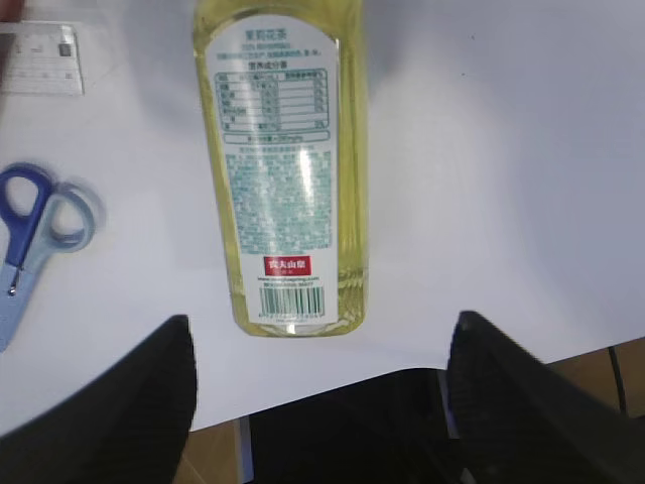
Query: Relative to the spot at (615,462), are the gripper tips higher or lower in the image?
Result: In the image, the gripper tips appear higher than the spot at (615,462).
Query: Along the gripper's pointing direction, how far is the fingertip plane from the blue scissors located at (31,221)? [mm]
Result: 138 mm from the fingertips.
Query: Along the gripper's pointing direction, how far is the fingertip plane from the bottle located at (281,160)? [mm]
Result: 69 mm from the fingertips.
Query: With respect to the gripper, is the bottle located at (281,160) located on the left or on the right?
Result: Easy: left.
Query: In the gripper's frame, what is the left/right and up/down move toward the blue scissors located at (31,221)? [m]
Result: It's 0.146 m left and 0.032 m down in the gripper's frame.
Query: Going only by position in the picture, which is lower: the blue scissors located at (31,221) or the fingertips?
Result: The fingertips are lower in the picture.
